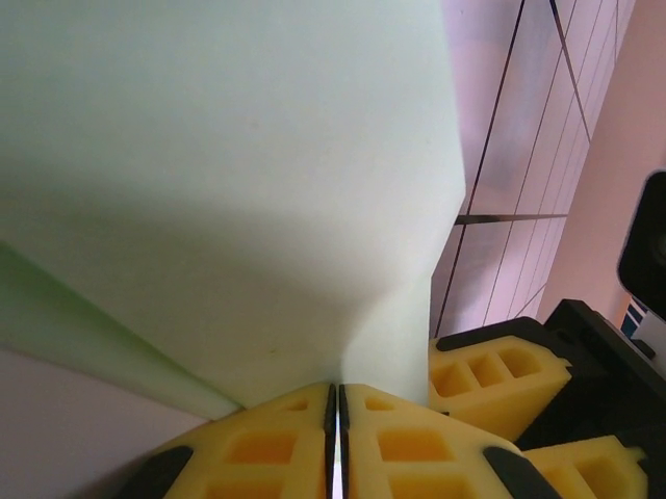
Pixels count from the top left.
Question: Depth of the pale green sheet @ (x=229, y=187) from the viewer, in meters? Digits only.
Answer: 0.059

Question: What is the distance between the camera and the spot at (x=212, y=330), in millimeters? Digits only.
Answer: 65

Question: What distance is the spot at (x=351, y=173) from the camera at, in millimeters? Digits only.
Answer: 85

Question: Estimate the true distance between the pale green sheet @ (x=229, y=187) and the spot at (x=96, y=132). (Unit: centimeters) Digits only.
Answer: 2.0

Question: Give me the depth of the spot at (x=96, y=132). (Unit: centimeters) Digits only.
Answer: 4.1

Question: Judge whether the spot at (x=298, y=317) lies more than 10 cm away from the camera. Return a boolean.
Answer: false

